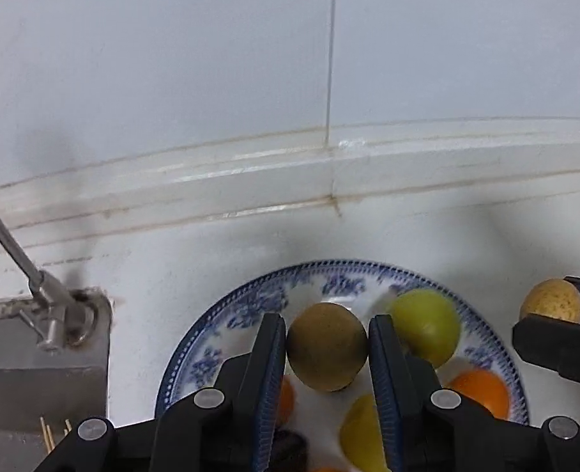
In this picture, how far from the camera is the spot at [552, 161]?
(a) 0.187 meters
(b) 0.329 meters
(b)

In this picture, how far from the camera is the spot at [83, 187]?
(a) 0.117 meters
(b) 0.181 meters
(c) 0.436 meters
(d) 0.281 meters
(d)

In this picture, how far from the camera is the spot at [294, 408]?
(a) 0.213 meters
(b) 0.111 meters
(a)

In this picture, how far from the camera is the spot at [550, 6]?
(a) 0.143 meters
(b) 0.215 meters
(b)

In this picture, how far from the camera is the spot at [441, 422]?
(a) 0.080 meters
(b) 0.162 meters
(a)

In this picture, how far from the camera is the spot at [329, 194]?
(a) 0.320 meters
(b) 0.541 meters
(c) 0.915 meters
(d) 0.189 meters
(a)

